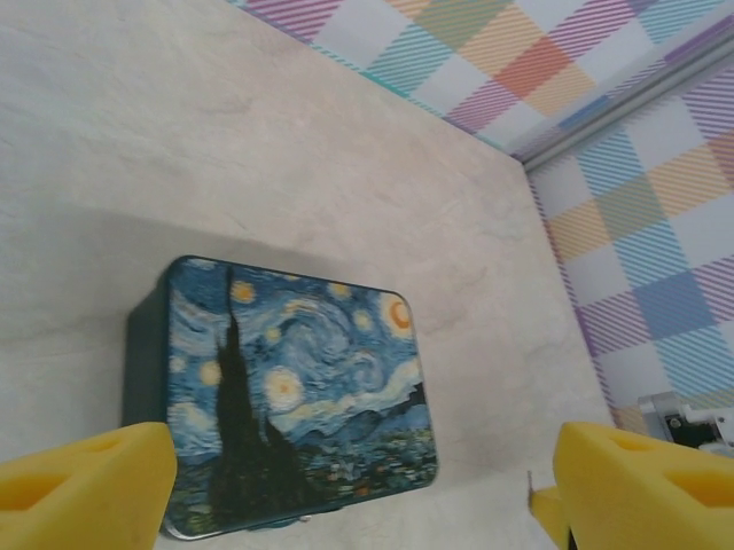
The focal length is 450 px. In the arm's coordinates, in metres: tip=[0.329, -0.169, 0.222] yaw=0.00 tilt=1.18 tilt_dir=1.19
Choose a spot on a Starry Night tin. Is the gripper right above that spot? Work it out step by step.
Starry Night tin: at (281, 377)
Going straight down, the gripper lands at: (86, 518)
Gap right in the picture ≈ 0.055 m
Gap up in the picture ≈ 0.063 m
Picture right, in the arm's axes = (cos(yaw), sin(yaw)) = (cos(0.00), sin(0.00)) = (1.000, 0.000)
Picture up, in the arm's axes = (-sin(yaw), cos(yaw)) = (0.000, 1.000)
Move = gap right × picture right + gap up × picture up = 0.055 × (1.000, 0.000) + 0.063 × (0.000, 1.000) = (0.055, 0.063) m
New position = tip + move = (0.329, -0.169) + (0.055, 0.063) = (0.384, -0.106) m
Length of the move = √(0.055² + 0.063²) = 0.084 m
Lined up (within 0.02 m)? 0.084 ≥ 0.02, so no
